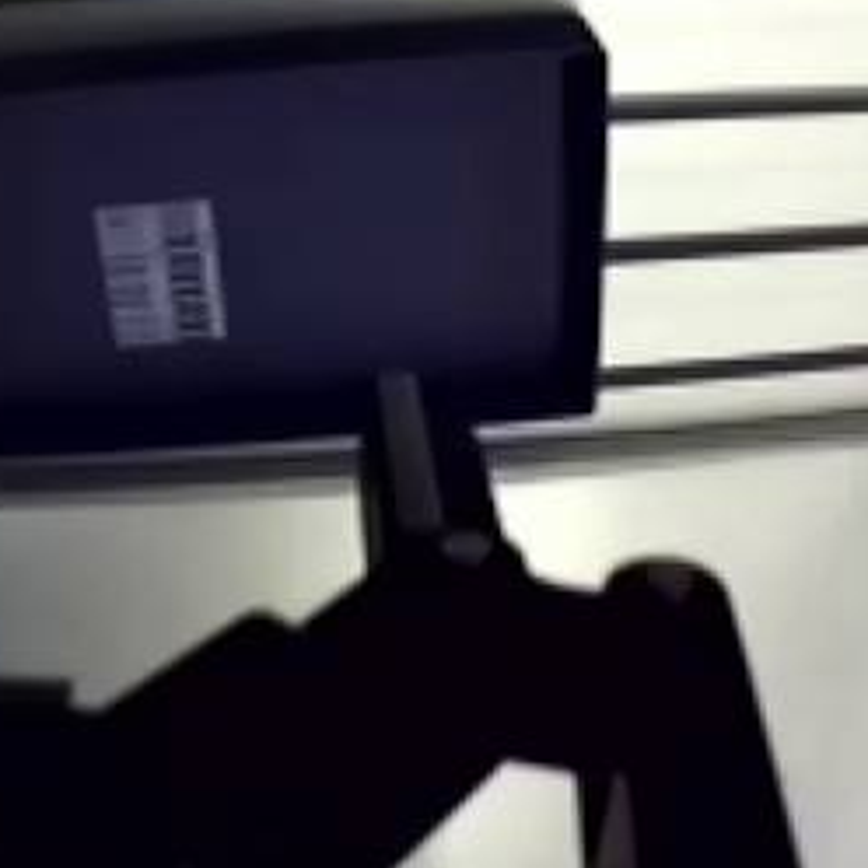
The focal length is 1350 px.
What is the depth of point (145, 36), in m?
0.39
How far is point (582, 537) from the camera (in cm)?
46.8
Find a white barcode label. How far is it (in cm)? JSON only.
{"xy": [155, 239], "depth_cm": 41.4}
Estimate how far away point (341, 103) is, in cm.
39.3
